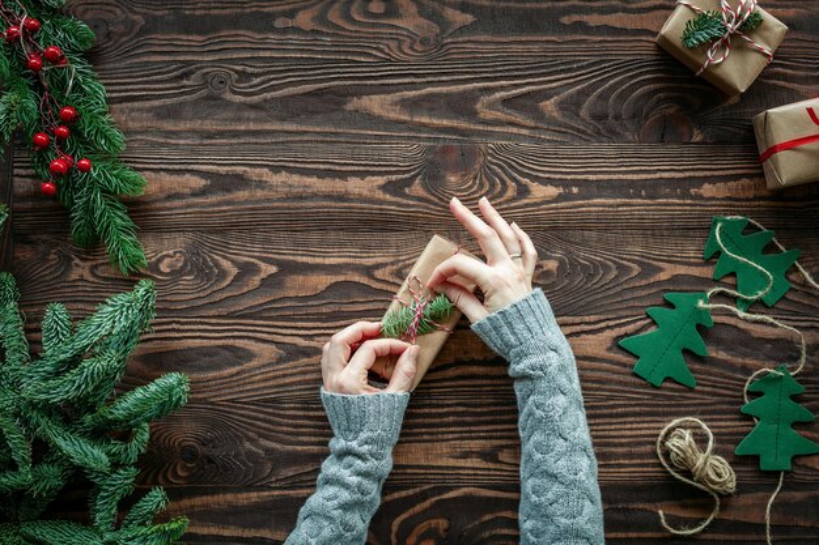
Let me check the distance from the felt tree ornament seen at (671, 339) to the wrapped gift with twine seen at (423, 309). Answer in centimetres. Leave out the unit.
32
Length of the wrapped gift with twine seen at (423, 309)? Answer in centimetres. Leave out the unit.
19
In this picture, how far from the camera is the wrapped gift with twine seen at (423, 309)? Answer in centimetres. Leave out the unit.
116
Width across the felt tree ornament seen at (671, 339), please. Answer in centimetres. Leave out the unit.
9
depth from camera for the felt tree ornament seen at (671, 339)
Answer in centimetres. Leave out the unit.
120
